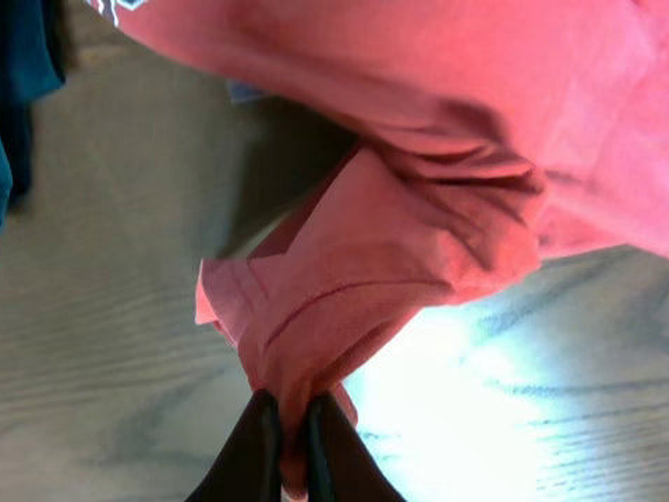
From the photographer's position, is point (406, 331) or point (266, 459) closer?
point (266, 459)

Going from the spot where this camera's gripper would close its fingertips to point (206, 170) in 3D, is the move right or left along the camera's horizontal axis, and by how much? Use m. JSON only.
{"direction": "left", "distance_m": 0.059}

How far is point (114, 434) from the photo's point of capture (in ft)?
0.895

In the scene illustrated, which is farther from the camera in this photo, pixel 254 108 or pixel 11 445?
pixel 11 445

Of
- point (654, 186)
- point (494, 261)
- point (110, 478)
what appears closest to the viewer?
point (494, 261)

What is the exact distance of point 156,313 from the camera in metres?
0.255

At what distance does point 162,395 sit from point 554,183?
0.246m

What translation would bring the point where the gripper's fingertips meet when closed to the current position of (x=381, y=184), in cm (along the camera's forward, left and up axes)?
(11.2, -3.0, 6.4)

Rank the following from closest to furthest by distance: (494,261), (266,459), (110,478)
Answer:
(266,459) < (494,261) < (110,478)

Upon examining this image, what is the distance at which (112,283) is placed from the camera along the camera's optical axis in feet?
0.825

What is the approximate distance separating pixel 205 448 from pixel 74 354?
9.9cm

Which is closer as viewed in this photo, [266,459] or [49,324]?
[266,459]

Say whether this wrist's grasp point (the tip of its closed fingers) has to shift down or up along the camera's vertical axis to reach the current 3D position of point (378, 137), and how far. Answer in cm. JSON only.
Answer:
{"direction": "up", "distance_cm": 8.9}

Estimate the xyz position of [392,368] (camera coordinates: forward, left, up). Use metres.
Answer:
(0.259, -0.032, -0.066)

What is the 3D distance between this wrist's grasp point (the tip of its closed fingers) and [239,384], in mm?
180

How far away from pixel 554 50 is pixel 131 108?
8.23 inches

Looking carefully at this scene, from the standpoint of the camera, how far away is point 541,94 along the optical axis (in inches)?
8.75

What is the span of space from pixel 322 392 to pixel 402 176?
0.153 m

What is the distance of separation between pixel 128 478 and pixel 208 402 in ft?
0.266

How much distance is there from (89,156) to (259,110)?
98 millimetres

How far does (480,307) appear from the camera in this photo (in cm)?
25.0

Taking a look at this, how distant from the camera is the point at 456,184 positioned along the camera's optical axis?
0.222 m

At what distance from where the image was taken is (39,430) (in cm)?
27.4

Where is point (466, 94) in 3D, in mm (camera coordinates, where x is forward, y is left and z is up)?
(218, -61, 73)

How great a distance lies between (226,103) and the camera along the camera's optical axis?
22.9 cm

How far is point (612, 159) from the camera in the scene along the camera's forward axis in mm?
229

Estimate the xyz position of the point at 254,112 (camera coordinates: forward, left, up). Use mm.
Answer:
(230, 41, 71)
